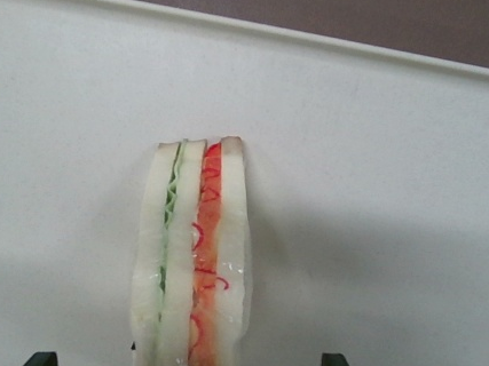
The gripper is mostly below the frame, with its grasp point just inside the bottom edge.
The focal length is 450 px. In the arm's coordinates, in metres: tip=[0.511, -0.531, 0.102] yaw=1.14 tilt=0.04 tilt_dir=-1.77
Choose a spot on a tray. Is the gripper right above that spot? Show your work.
Tray: pixel (420, 205)
Going straight down, the gripper lands at: (199, 334)
Gap right in the picture: about 0.118 m
Gap up in the picture: about 0.042 m
Picture right, in the arm's axes = (cos(yaw), sin(yaw)) = (cos(1.14), sin(1.14)) = (0.418, 0.909)
Picture up, in the arm's axes = (-sin(yaw), cos(yaw)) = (-0.909, 0.418)
Move = gap right * picture right + gap up * picture up = 0.118 * (0.418, 0.909) + 0.042 * (-0.909, 0.418) = (0.011, 0.125) m
Target = tip + move = (0.511, -0.531) + (0.011, 0.125) = (0.522, -0.406) m
Length of the move = sqrt(0.011^2 + 0.125^2) = 0.125 m
Lined up (within 0.02 m)? 0.125 >= 0.02, so no
